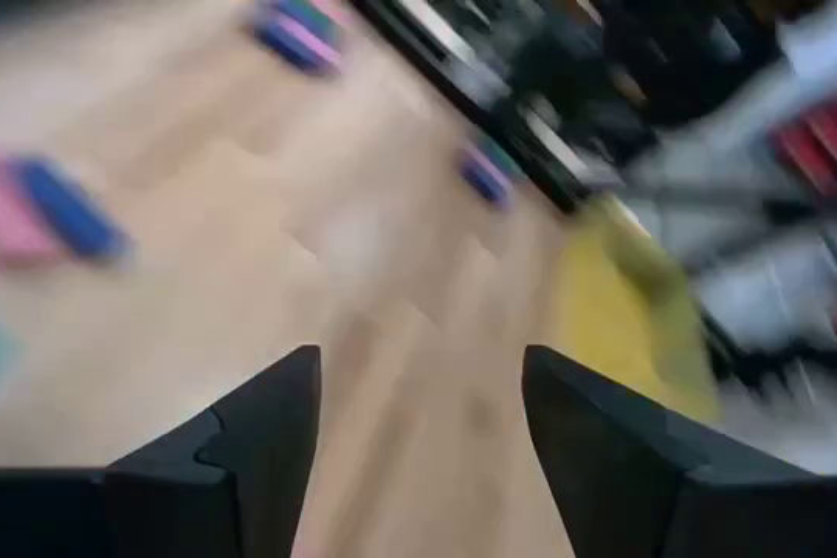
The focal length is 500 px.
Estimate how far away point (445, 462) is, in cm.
40.1
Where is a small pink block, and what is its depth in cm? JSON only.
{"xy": [11, 230], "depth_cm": 27.6}
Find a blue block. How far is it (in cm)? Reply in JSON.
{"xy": [76, 219], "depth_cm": 30.1}
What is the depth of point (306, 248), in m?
0.41
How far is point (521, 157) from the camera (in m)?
0.70
